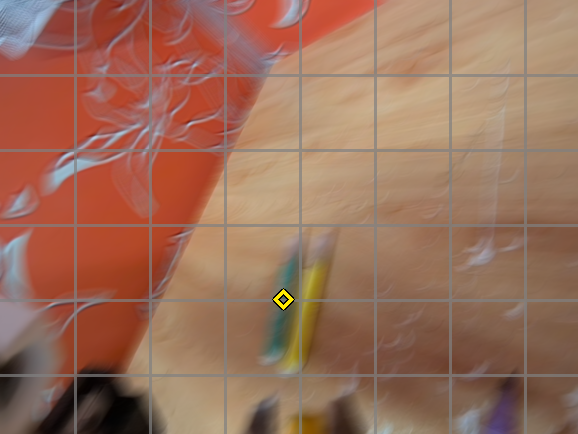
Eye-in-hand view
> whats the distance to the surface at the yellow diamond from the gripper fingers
About 295 mm from the surface at the yellow diamond.
